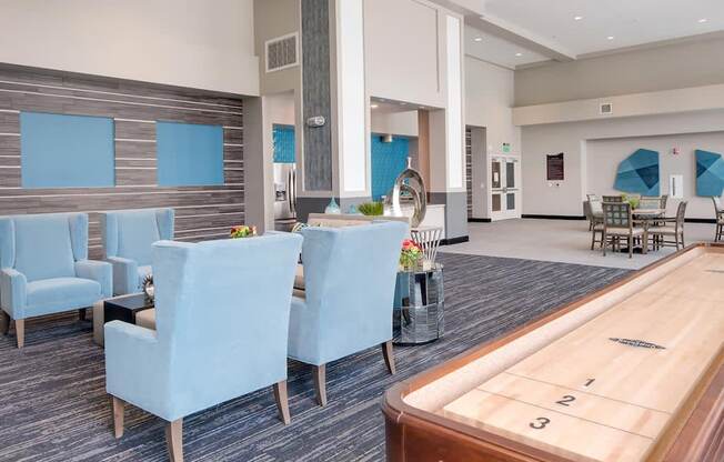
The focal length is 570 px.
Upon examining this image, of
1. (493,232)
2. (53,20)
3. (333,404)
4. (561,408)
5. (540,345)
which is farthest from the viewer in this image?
(493,232)

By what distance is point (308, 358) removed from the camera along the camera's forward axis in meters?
3.35

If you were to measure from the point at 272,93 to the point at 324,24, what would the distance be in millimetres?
1526

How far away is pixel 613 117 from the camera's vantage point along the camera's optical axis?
1603 cm

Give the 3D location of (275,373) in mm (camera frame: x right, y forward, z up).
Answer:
(-465, 3066, -771)

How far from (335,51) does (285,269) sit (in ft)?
21.9

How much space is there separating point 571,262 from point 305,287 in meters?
6.39

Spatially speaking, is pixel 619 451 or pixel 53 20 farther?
pixel 53 20

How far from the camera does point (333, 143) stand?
9109mm

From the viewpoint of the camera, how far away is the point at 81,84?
26.5 feet

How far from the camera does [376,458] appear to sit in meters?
2.69

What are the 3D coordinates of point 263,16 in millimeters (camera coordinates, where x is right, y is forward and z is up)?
(-1713, 9898, 3746)

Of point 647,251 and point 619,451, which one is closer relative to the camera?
point 619,451

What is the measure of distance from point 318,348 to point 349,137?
20.8 ft

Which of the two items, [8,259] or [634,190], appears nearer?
[8,259]

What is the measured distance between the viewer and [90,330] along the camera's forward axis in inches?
205

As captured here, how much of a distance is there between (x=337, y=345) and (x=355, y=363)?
75 centimetres

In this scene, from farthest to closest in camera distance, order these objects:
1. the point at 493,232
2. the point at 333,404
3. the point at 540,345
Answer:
the point at 493,232, the point at 333,404, the point at 540,345

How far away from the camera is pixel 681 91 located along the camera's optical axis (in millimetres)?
14719

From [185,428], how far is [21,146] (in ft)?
19.9

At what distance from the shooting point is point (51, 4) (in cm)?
748

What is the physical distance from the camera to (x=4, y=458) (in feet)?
9.05

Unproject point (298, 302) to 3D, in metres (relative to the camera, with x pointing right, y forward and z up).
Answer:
(-0.38, 3.38, -0.43)
